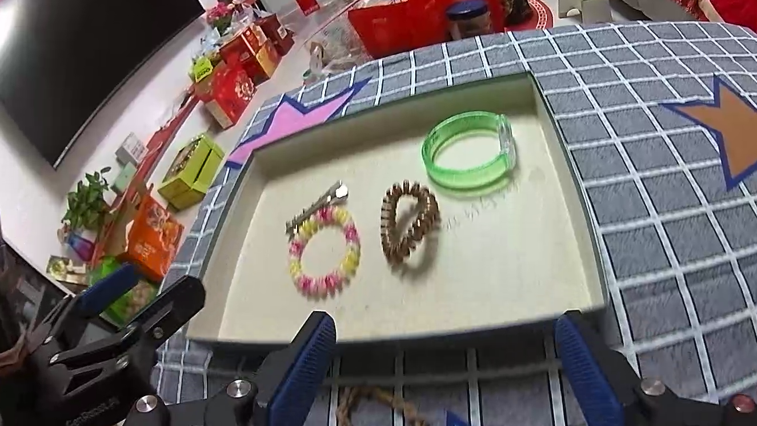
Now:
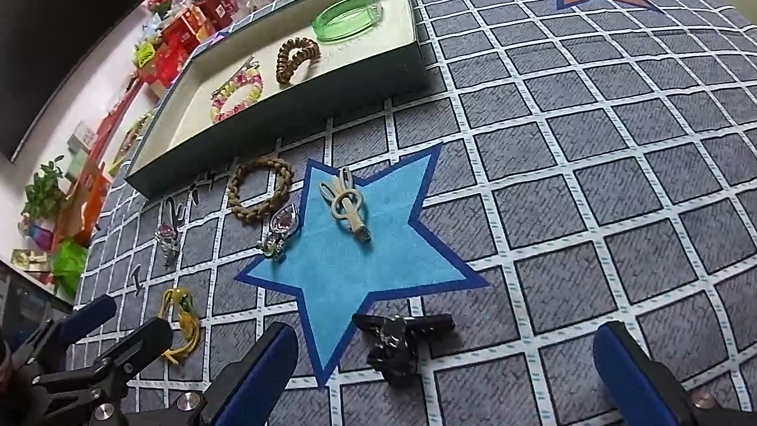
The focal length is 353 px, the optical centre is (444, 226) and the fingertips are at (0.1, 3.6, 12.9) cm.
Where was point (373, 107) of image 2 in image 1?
[531, 350]
